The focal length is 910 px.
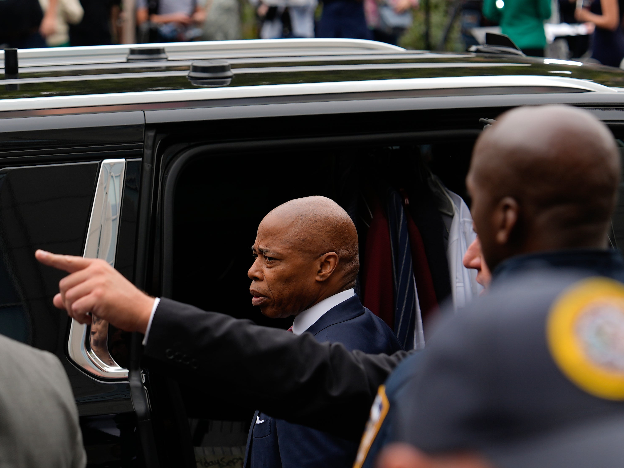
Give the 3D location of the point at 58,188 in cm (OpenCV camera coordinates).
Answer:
(-59, -11, 208)

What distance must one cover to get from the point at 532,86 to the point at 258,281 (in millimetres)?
941

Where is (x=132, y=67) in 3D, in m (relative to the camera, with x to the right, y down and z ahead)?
(-0.60, -0.56, 3.02)

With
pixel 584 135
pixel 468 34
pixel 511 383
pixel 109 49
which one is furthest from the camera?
pixel 468 34

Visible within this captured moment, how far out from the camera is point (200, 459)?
9.61 feet

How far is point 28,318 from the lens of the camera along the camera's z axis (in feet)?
6.66

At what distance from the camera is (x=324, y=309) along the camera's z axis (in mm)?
2405

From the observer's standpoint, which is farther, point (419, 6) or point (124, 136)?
point (419, 6)

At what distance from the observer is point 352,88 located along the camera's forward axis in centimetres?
247

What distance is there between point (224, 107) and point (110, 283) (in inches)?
30.5

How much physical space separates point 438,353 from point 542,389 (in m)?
0.09

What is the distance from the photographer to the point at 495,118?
255cm

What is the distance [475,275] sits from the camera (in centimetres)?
283

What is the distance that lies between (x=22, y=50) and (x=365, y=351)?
211 centimetres

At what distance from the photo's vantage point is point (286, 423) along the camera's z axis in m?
2.10

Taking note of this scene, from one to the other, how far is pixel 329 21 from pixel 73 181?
24.2ft

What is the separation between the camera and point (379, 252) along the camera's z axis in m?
2.89

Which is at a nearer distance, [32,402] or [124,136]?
[32,402]

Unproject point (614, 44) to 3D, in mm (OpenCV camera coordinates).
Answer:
(2954, -1859, 9153)

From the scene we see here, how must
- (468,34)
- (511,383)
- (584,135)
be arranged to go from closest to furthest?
(511,383), (584,135), (468,34)

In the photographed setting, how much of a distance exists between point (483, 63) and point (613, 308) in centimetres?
236

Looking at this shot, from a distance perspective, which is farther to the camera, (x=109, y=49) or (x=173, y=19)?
(x=173, y=19)

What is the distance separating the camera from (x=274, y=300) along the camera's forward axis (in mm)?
2454
